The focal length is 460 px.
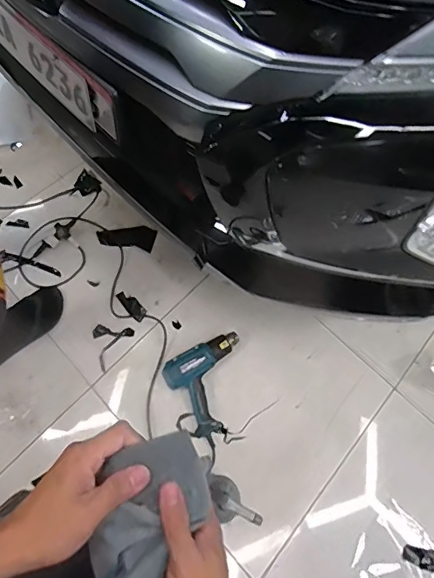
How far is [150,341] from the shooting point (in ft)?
4.734

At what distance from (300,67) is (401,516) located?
124.3 centimetres

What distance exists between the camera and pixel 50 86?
823 millimetres

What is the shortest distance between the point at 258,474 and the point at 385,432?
1.248 ft

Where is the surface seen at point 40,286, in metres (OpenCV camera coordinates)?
(-0.571, -0.020, 1.475)

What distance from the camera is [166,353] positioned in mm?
1427

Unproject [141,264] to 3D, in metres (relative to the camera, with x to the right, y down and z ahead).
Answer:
(-0.254, -0.094, 1.512)

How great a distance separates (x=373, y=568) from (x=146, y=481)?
44.87 inches

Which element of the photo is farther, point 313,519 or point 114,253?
point 114,253

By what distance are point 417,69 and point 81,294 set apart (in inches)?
46.74

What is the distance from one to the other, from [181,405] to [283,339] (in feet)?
1.172

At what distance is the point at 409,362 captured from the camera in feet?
4.905

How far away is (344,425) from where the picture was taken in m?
1.442

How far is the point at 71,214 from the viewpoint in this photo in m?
1.545

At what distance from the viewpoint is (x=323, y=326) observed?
148.4 centimetres

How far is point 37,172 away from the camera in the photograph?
1.600 metres

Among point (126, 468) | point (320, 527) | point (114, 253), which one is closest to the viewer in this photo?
point (126, 468)

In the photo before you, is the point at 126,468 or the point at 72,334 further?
the point at 72,334

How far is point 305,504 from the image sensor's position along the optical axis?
136.3cm

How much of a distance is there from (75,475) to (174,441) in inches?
3.30

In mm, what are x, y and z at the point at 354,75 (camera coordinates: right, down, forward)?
(171, -267, 537)

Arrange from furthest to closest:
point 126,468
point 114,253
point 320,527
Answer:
point 114,253
point 320,527
point 126,468

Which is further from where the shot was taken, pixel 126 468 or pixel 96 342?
pixel 96 342
